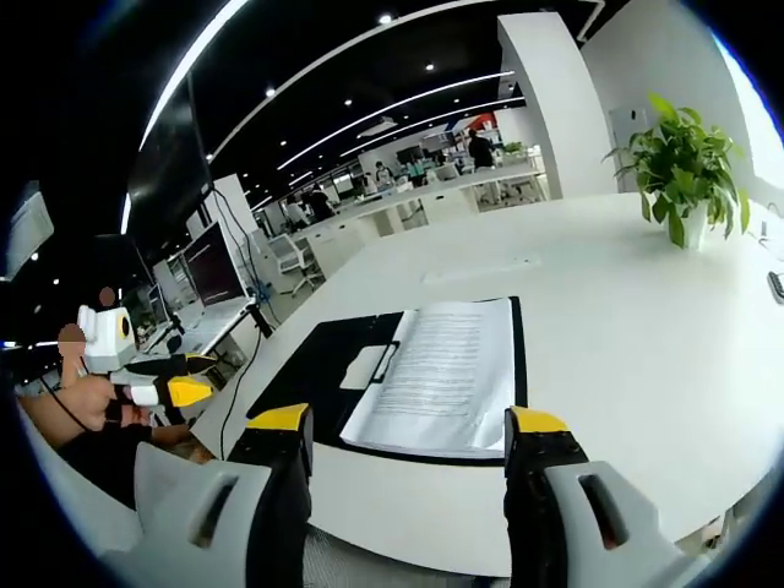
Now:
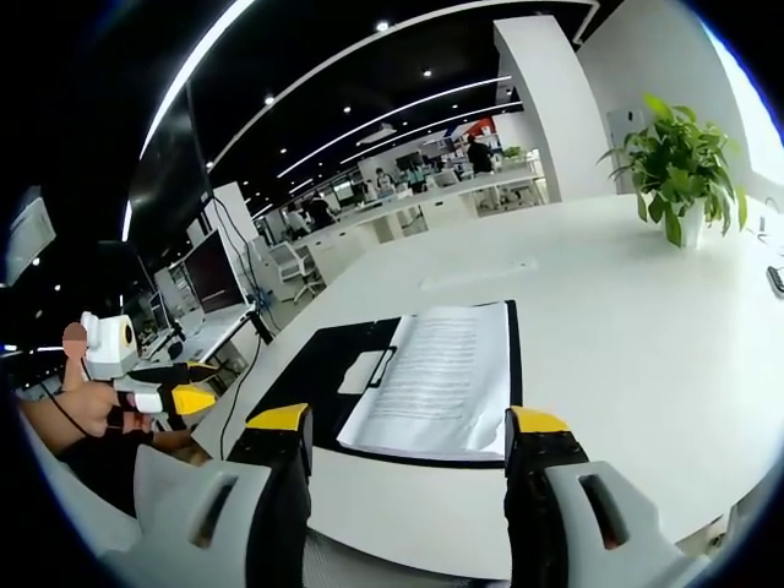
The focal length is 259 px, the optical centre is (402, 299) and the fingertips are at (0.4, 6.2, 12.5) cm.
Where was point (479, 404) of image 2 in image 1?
[484, 402]
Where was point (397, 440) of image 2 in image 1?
[402, 437]
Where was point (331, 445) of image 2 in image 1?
[334, 441]
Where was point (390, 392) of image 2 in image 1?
[394, 388]
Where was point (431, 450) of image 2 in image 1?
[437, 447]
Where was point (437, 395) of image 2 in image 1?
[443, 391]
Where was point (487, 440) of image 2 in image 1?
[494, 437]
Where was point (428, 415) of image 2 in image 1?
[433, 412]
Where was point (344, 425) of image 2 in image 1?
[347, 421]
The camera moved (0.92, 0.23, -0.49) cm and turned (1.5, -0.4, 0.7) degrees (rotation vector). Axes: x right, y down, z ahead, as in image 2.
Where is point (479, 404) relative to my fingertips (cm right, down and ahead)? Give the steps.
In image 1: (484, 402)
Lens distortion: small
Without the rotation = (484, 402) rotated by (-1.5, 0.4, -0.7) degrees = (488, 409)
Disparity in x = 488 - 479 = 9 px, too small to triangulate
Estimated depth ≈ 27.9 cm
Right of the camera ≈ 9.1 cm
Down from the camera ≈ 12.5 cm
From the fingertips = (right, down, depth) - fingertips = (9.1, 12.5, 27.9) - (0.4, 6.2, 12.5) = (8.7, 6.3, 15.4) cm
If I closed now, would that point be between the fingertips? no
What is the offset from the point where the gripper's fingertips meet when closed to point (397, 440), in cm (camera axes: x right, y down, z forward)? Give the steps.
In image 1: (402, 437)
Lens distortion: too large to triangulate
Estimated depth ≈ 27.7 cm
Right of the camera ≈ -0.6 cm
Down from the camera ≈ 16.8 cm
From the fingertips = (right, down, depth) - fingertips = (-0.6, 16.8, 27.7) - (0.4, 6.2, 12.5) = (-1.0, 10.6, 15.2) cm
If I closed now, would that point be between the fingertips? no
